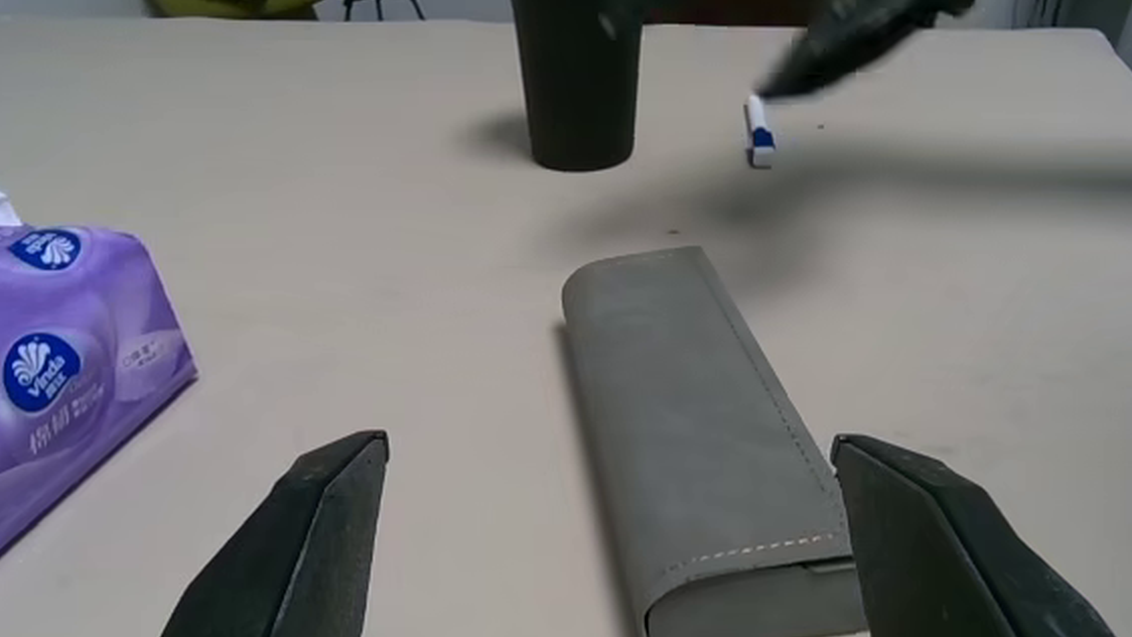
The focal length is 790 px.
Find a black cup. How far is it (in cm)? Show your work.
Location: (581, 69)
Opposite edges: (520, 57), (640, 37)
Apparent span = √((640 - 520)² + (57 - 37)²) = 122 px
Actual span ≈ 6.3 cm
Distance = focal length · actual span / apparent span = 790 · 6.3 / 122 = 40.8 cm
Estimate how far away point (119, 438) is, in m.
0.265
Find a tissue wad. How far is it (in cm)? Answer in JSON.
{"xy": [35, 337], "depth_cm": 23.3}
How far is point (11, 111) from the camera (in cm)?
62.4
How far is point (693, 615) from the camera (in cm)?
18.4
